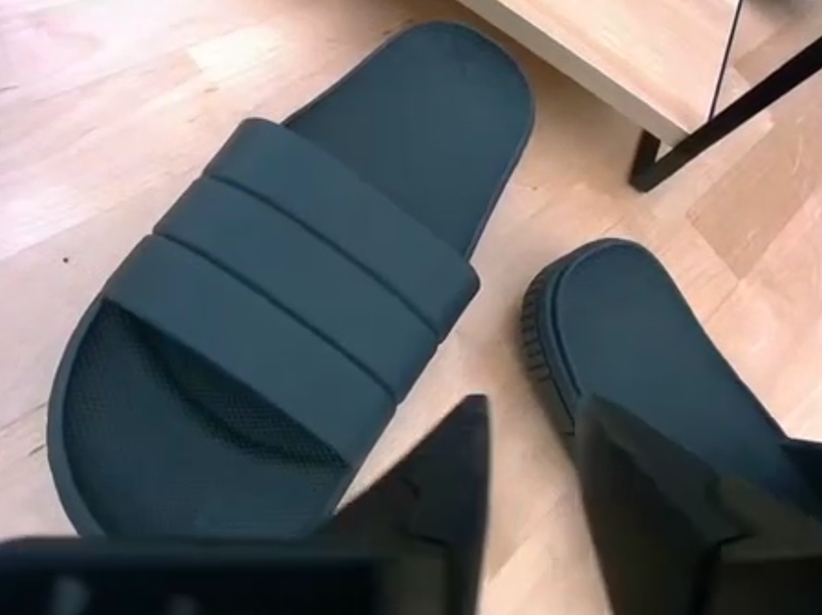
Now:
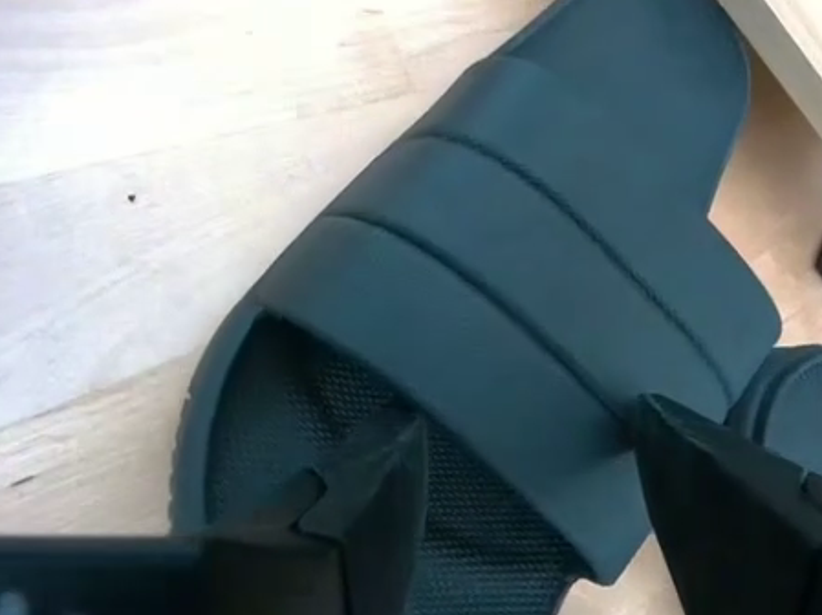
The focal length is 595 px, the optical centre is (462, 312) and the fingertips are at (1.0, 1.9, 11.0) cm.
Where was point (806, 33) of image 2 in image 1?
[541, 15]
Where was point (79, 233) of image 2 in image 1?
[34, 292]
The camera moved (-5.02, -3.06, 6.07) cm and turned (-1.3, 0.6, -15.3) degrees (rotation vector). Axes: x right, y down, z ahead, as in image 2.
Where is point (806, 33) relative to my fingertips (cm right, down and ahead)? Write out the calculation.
Match in image 1: (541, 15)
Lens distortion: small
With the camera's turn undone = (541, 15) rotated by (1.3, -0.6, 15.3) degrees = (614, 30)
Disparity in x = 614 - 806 = -192 px
Pixels from centre = 614 - 462 = 152 px
Depth = (focal length * move right - pixels from centre * move ahead) / disparity = (595 * (-5.02) - 152 * 6.07) / (-192) = (-2986.9 - 922.64) / (-192) = -3909.54 / (-192) = 20.4 cm
Right of the camera ~ 12.0 cm
Down from the camera ~ -9.7 cm
Offset = (right, down, depth) - fingertips = (12.0, -9.7, 20.4) - (1.0, 1.9, 11.0) = (11.0, -11.6, 9.4) cm
If I closed now, would that point be between the fingertips? no
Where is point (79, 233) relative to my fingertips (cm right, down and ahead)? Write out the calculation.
Match in image 1: (34, 292)
Lens distortion: small
With the camera's turn undone = (34, 292) rotated by (1.3, -0.6, 15.3) degrees = (46, 164)
Disparity in y = 164 - 233 = -69 px
Pixels from centre = 164 - 312 = -148 px
Depth = (focal length * move down - pixels from centre * move ahead) / disparity = (595 * (-3.06) - (-148) * 6.07) / (-69) = (-1820.7 - (-898.36)) / (-69) = -922.34 / (-69) = 13.4 cm
Right of the camera = (x - centre x) * depth / focal length = (79 - 462) * 13.4 / 595 = -8.6 cm
Down from the camera = (y - centre y) * depth / focal length = (233 - 312) * 13.4 / 595 = -1.8 cm
Offset = (right, down, depth) - fingertips = (-8.6, -1.8, 13.4) - (1.0, 1.9, 11.0) = (-9.6, -3.7, 2.4) cm
If I closed now, would that point be between the fingertips? no
